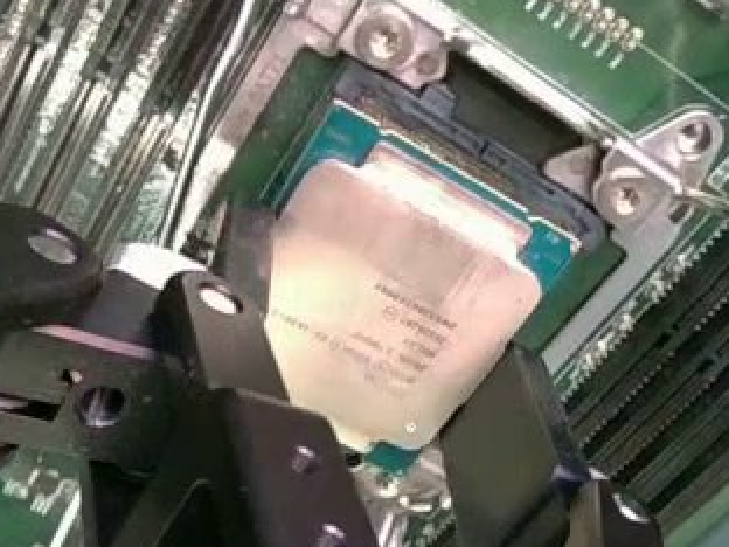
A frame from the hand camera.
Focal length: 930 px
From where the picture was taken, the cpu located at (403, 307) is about 0.148 metres away.
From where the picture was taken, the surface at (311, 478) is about 0.083 metres away.
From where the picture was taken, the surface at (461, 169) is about 0.151 metres away.
